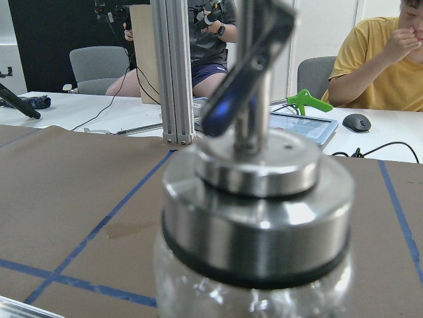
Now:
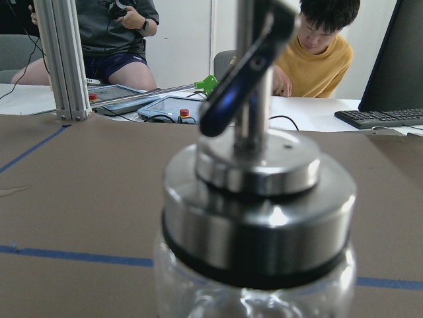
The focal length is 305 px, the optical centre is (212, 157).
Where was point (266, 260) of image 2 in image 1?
moved
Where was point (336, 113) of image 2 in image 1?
out of view
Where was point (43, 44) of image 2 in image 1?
[157, 72]
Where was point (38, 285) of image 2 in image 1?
out of view
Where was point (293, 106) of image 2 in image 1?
[398, 124]
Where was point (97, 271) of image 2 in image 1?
out of view
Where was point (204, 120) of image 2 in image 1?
moved
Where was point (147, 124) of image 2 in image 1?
hidden
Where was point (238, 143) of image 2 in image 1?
moved
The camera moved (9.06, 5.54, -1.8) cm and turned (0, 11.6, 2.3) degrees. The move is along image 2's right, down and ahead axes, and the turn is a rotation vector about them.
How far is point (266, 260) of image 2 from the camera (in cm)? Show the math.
Same point in image 1: it moved, so can't triangulate
Depth ≈ 16.9 cm
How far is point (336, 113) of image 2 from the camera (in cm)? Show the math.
Same point in image 1: out of view, so can't triangulate
Depth ≈ 107.1 cm
